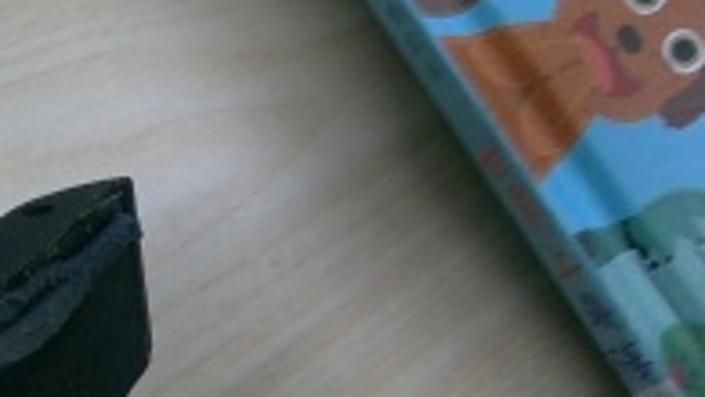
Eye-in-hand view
Query: For this image, determine the depth of pixel (573, 9).
Options: 0.098 metres | 0.203 metres | 0.068 metres | 0.141 metres
Result: 0.098 metres
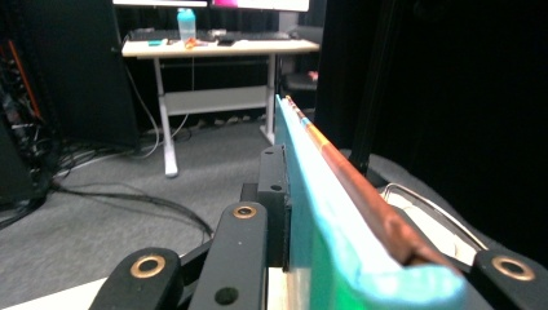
Query: For this image, determine the depth of pixel (243, 98).
Options: 8.780 metres | 2.079 metres | 18.045 metres | 4.272 metres
Result: 2.079 metres
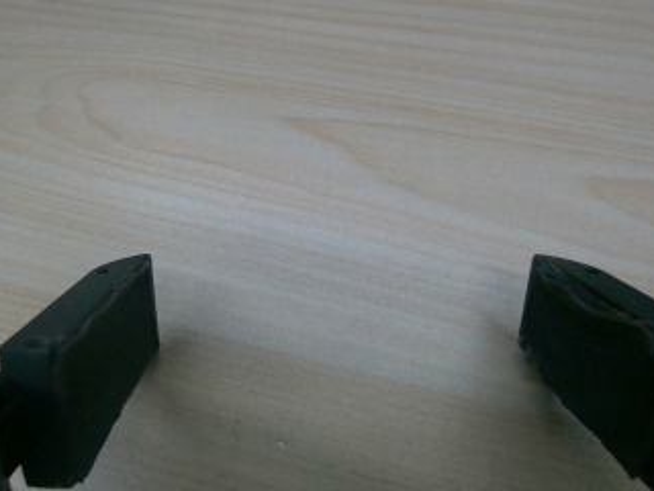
Query: For this image, determine the depth of pixel (90, 170).
Options: 0.060 metres | 0.126 metres
Result: 0.126 metres
